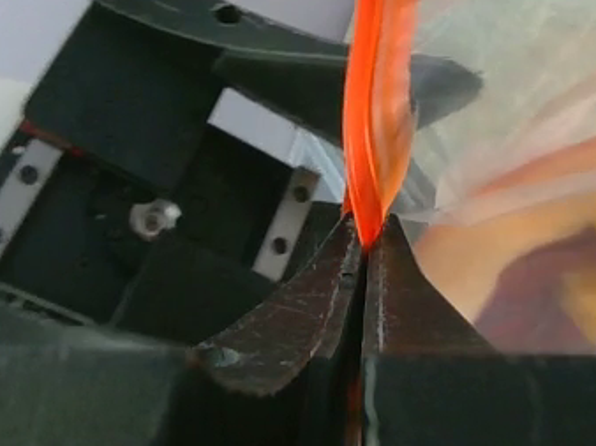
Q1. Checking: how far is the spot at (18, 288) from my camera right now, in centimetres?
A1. 21.0 cm

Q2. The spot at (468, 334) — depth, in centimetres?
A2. 8.3 cm

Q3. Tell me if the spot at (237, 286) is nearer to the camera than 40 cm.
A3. Yes

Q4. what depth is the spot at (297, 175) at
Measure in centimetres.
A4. 24.6 cm

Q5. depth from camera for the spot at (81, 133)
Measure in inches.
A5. 8.3 in

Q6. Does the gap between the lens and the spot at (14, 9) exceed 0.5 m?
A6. Yes

